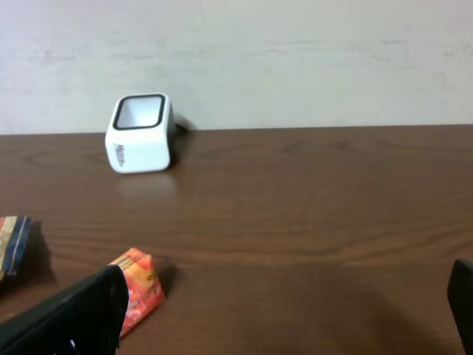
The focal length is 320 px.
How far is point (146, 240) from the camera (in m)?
0.347
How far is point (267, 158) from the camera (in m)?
0.496
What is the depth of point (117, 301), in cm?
8.7
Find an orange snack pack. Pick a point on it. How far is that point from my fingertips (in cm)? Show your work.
Where the fingertips would meet: at (281, 293), depth ≈ 9.5 cm
Orange snack pack: at (134, 262), depth ≈ 24.8 cm
Forward = object depth - fingertip depth = 24.8 - 9.5 = 15.3 cm
Right of the fingertips ≈ -11.5 cm
Down from the fingertips ≈ 3.3 cm
Total distance = √(forward² + right² + down²) = √(15.3² + (-11.5)² + 3.3²) = 19.4 cm
